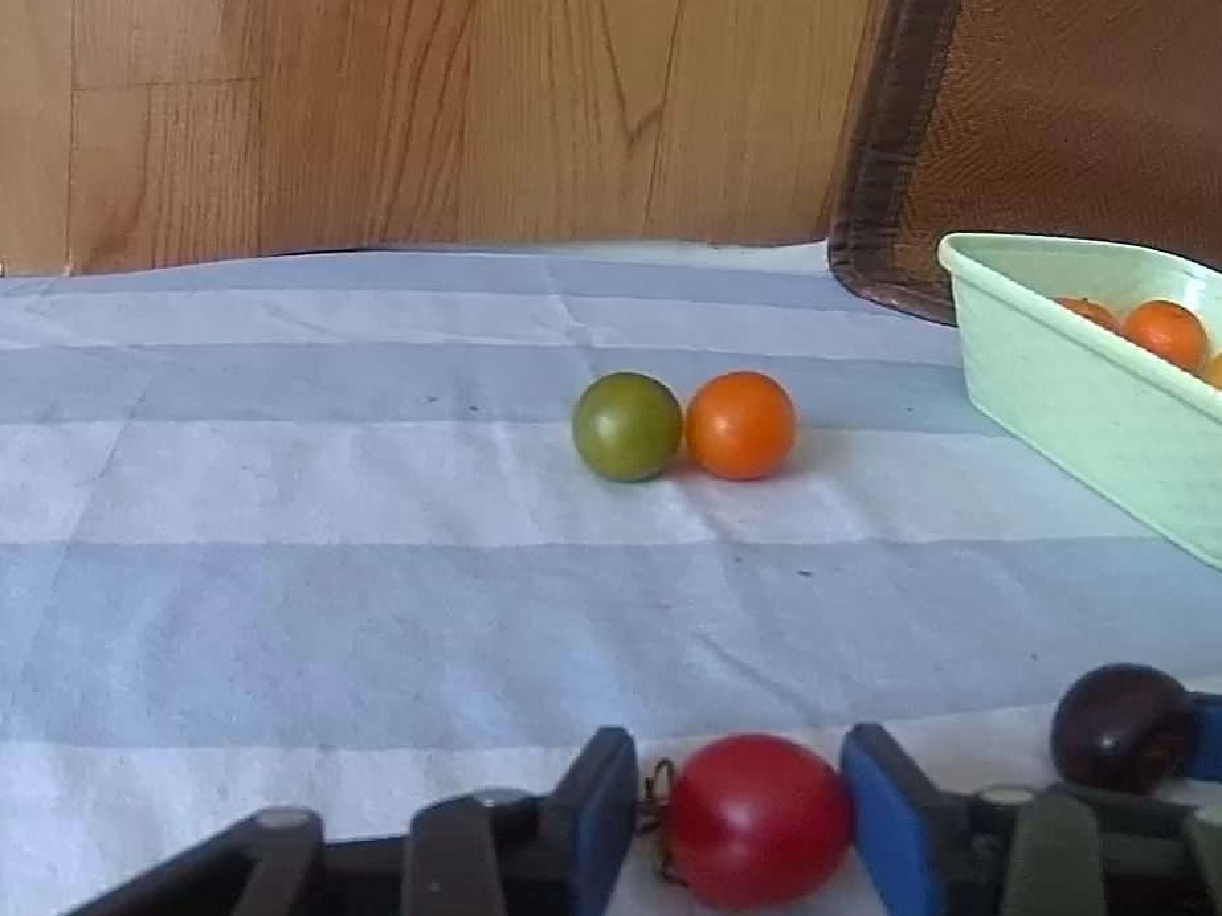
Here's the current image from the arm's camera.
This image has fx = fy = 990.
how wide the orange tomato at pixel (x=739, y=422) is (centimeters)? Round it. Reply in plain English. The estimated width of the orange tomato at pixel (x=739, y=422) is 3 cm.
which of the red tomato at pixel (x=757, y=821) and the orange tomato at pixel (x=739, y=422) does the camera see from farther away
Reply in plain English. Seen from the camera, of the red tomato at pixel (x=757, y=821) and the orange tomato at pixel (x=739, y=422) the further one is the orange tomato.
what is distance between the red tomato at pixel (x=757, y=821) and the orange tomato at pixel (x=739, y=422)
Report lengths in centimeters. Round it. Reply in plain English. The vector from the red tomato at pixel (x=757, y=821) to the orange tomato at pixel (x=739, y=422) has a length of 14 cm.
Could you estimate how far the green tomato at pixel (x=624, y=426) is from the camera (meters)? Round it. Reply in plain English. The green tomato at pixel (x=624, y=426) sits 0.25 m from the camera.
